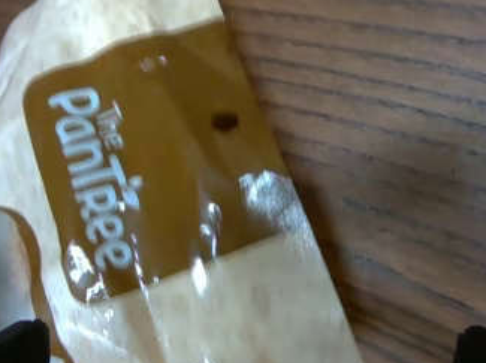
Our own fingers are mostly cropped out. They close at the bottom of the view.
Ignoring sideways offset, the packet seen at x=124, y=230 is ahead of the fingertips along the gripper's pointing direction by 4.1 centimetres.
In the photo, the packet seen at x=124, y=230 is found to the left of the gripper.
